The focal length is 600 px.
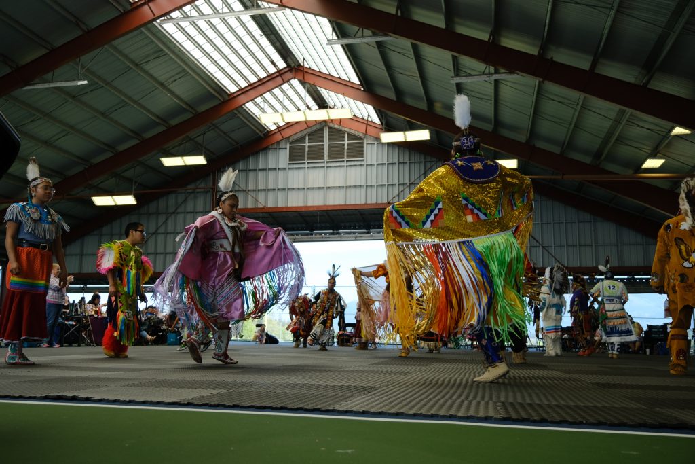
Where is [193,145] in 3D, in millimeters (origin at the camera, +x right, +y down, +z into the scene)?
(-5828, -3253, 22547)

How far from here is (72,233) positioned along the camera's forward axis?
24359 mm

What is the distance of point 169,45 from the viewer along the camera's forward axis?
16234 mm

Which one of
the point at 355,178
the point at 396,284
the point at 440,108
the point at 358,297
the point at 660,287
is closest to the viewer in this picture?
the point at 396,284

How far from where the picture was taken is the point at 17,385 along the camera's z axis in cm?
313

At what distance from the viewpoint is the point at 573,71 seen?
1133cm

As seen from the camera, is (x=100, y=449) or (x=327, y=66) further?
(x=327, y=66)

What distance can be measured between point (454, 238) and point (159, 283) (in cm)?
267

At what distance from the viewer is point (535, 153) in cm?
1673

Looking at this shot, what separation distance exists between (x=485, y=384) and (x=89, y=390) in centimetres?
222

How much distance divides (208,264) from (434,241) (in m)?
2.32

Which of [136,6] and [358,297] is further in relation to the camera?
[136,6]

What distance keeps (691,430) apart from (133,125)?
758 inches

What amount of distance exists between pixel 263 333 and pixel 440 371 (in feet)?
46.2

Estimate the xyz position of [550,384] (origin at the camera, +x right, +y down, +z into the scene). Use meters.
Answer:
(1.30, 0.98, 3.85)

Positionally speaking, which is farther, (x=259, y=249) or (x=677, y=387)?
(x=259, y=249)

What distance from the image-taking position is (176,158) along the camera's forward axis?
19406 millimetres

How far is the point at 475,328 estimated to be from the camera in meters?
3.63

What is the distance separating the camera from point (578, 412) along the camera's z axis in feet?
7.70

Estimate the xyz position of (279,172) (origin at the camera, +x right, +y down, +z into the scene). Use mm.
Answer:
(-2657, -2323, 23500)

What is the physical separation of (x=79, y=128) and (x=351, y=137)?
973 centimetres

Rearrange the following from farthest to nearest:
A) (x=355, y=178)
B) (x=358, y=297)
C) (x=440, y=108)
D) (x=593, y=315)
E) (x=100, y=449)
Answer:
(x=355, y=178) → (x=440, y=108) → (x=593, y=315) → (x=358, y=297) → (x=100, y=449)

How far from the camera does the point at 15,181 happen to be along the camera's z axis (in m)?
19.4
